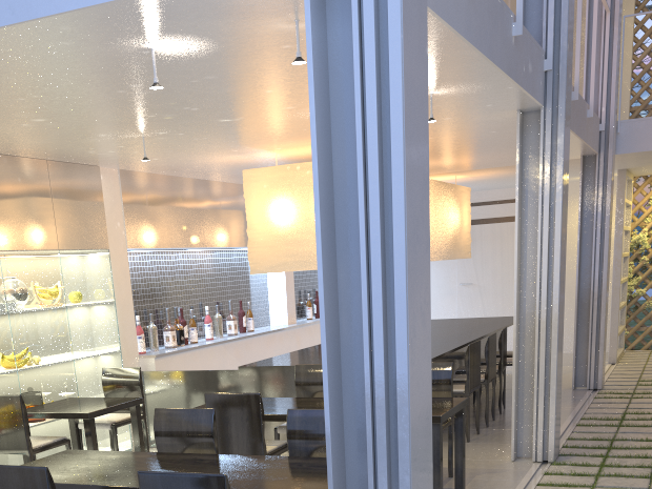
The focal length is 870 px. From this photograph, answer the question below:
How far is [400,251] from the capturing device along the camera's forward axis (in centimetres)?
152

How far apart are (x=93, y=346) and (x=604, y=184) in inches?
112

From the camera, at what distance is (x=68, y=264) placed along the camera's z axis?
3.66m

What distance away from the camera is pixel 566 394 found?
15.9ft

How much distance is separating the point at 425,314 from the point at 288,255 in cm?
223

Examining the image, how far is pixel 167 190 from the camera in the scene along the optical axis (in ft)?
14.6

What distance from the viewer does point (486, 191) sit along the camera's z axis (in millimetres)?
7156

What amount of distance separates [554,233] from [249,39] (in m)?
1.60

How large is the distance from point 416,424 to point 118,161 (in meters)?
2.58

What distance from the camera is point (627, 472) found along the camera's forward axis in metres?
3.02

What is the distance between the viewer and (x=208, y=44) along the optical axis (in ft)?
6.81

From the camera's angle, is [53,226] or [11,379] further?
[53,226]

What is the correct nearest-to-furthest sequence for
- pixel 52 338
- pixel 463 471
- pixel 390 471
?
pixel 390 471
pixel 463 471
pixel 52 338

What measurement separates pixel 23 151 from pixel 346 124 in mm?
2079

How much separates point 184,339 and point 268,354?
81 cm

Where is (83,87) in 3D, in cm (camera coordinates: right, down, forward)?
(-61, -37, 239)

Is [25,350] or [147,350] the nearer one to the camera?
[25,350]

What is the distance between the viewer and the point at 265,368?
12.3 feet

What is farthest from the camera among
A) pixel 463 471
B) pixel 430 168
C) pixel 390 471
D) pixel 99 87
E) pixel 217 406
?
pixel 430 168

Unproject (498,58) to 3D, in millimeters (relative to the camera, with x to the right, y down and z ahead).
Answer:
(446, -449, 2575)

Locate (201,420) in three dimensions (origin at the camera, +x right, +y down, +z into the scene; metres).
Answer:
(-0.34, 0.46, 2.33)

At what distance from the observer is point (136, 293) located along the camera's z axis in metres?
4.32

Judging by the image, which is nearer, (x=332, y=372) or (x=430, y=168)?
(x=332, y=372)
